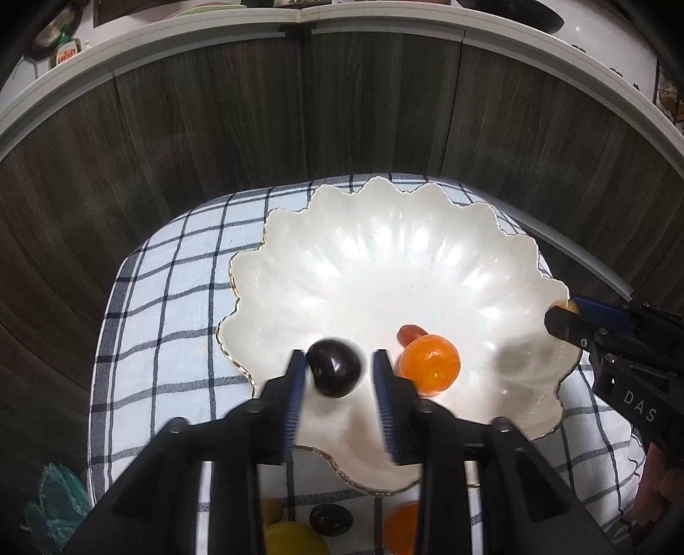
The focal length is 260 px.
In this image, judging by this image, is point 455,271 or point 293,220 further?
point 455,271

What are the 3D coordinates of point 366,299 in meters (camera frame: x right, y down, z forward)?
(0.026, 0.008, 0.248)

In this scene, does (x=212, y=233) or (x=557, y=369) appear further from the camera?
(x=212, y=233)

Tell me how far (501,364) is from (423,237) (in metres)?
0.155

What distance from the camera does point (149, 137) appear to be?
305 millimetres

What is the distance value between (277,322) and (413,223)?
17.7 cm

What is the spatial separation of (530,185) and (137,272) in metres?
0.685

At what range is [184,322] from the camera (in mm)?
228

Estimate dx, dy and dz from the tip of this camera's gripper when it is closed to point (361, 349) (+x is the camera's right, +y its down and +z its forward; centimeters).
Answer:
(1.9, 1.4, 8.4)

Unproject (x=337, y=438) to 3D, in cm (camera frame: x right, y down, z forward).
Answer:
(-0.1, 9.2, 14.6)

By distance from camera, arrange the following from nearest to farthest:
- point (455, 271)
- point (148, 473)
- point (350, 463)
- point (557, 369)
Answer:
point (148, 473) → point (350, 463) → point (557, 369) → point (455, 271)

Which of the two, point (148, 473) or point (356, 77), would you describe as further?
point (356, 77)

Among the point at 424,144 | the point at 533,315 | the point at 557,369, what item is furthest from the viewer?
the point at 424,144

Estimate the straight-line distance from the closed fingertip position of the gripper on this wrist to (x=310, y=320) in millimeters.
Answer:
103

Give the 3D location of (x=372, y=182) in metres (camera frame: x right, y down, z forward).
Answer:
(0.037, -0.118, 0.265)

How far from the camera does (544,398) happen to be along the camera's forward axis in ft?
0.433

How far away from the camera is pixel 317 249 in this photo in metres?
0.254

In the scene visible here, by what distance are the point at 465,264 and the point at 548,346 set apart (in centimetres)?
12.6

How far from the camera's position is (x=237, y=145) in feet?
1.584

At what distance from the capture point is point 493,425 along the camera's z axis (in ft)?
0.212

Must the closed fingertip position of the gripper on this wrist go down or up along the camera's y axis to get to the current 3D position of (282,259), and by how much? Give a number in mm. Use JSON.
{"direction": "up", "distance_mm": 63}

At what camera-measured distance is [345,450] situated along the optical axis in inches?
5.25

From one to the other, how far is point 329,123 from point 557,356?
664mm

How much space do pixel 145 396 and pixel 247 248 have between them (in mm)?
199

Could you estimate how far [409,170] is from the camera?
1.798ft

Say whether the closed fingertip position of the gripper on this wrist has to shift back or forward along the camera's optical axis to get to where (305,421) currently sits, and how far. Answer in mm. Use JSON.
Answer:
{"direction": "forward", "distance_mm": 19}

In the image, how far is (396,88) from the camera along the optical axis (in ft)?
1.362
